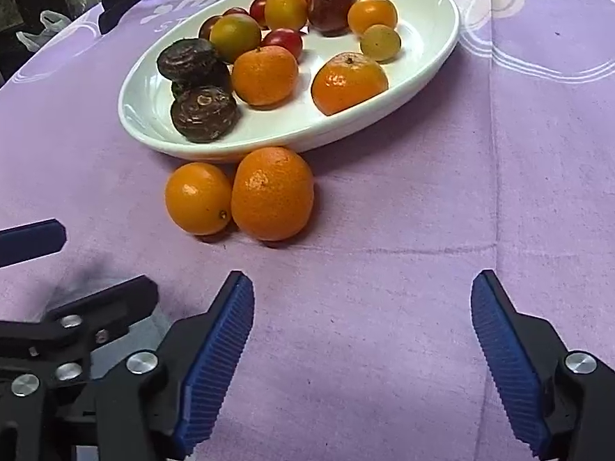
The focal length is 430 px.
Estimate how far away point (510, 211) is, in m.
0.194
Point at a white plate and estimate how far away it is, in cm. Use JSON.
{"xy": [429, 14], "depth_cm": 30.6}
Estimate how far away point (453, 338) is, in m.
0.159
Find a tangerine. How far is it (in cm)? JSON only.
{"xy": [274, 183], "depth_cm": 18.8}
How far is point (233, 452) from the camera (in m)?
0.136
